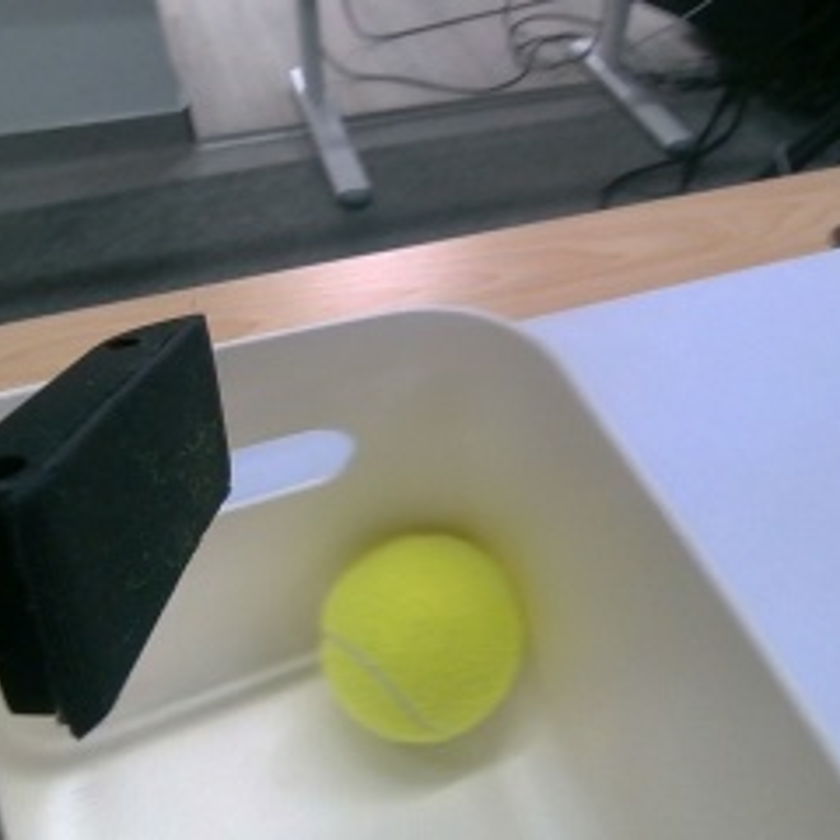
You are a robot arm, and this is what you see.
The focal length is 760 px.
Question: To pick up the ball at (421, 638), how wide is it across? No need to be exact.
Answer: Roughly 0.07 m.

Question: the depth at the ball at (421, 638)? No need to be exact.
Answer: Roughly 0.23 m.

